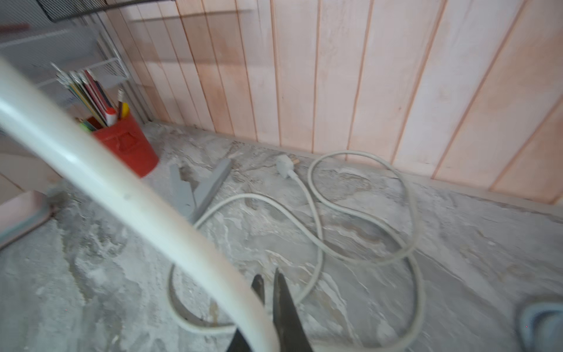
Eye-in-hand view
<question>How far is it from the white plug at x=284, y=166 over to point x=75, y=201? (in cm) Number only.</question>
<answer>43.0</answer>
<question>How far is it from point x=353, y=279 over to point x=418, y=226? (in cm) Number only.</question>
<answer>11.6</answer>
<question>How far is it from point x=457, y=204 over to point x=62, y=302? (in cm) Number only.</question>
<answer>55.7</answer>
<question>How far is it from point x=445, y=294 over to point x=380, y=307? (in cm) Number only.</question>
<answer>6.9</answer>
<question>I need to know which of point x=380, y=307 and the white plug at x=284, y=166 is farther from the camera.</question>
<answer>white plug at x=284, y=166</answer>
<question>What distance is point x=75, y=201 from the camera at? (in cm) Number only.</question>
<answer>40.1</answer>
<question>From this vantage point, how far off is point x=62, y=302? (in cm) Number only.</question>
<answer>26.3</answer>
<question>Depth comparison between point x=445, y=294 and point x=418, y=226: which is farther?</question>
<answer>point x=418, y=226</answer>
